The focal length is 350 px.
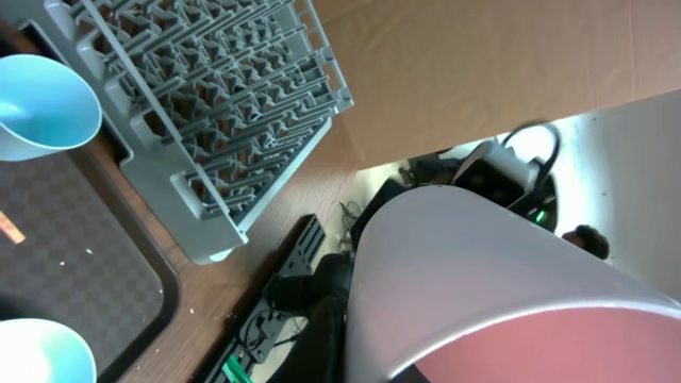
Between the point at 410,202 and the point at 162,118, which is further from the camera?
the point at 162,118

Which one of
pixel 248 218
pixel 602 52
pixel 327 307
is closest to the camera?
pixel 327 307

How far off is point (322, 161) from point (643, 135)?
8.747 feet

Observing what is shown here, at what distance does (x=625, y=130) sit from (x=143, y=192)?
3010 mm

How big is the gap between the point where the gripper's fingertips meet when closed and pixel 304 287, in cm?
41.8

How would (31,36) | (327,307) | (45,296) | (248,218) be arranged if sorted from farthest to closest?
(248,218) → (31,36) → (45,296) → (327,307)

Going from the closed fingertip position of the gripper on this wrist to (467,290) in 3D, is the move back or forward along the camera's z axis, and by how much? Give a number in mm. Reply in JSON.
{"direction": "back", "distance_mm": 35}

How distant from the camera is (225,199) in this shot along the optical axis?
48.5 cm

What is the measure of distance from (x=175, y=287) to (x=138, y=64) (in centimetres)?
27.8

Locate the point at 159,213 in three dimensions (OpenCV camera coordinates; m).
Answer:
(-0.224, 0.026, 0.418)

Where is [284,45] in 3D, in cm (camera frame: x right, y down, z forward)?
(-12.5, -31.3, 73.5)

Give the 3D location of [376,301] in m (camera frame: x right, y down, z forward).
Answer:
(0.007, 0.023, 0.073)

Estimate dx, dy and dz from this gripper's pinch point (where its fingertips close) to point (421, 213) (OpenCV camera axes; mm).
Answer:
(25, -27, 11)

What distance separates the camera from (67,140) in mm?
291

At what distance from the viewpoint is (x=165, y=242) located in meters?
0.429

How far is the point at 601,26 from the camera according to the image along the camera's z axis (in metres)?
0.709

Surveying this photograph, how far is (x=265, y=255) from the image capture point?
1.924 ft

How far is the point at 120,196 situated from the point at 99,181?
1.01 inches

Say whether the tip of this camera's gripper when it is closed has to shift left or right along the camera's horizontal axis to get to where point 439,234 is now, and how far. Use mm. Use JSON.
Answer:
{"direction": "right", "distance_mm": 25}

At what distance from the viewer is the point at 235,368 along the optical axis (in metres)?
0.453

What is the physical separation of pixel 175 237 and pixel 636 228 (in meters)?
3.467

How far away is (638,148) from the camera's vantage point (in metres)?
2.434

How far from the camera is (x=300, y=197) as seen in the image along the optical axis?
0.711 metres

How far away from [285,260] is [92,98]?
374mm

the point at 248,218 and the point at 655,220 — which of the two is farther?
the point at 655,220

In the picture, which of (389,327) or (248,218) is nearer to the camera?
(389,327)

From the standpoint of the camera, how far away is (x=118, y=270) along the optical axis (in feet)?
1.214
